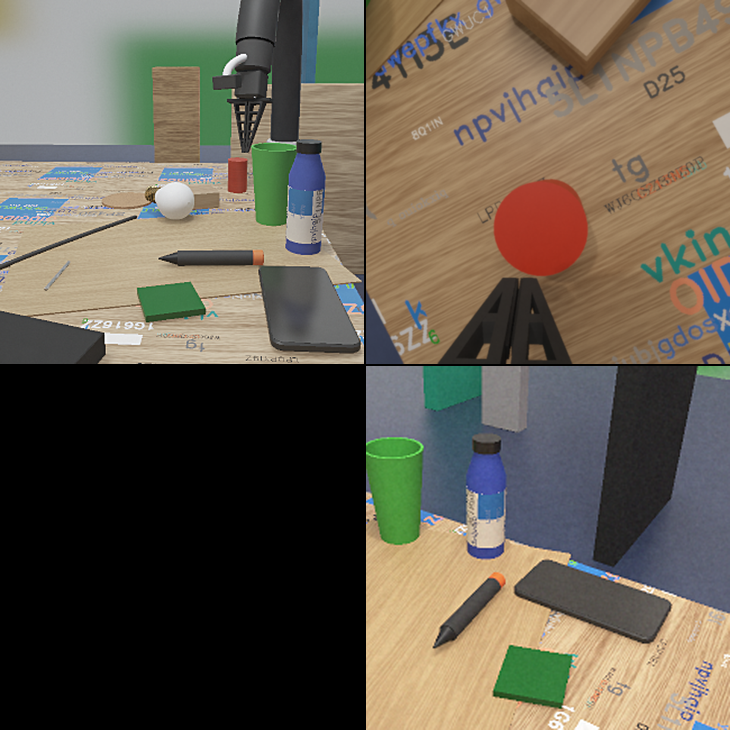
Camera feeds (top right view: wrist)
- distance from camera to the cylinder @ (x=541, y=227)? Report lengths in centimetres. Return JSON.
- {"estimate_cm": 12.5}
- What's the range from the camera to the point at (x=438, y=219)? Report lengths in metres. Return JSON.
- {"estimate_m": 0.188}
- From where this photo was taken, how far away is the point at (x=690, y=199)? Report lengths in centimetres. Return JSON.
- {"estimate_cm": 17.8}
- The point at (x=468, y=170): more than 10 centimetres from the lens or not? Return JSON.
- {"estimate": true}
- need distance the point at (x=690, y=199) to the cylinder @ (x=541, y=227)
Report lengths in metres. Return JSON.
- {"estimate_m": 0.094}
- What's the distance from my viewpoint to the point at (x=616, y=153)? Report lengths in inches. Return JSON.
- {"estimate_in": 7.1}
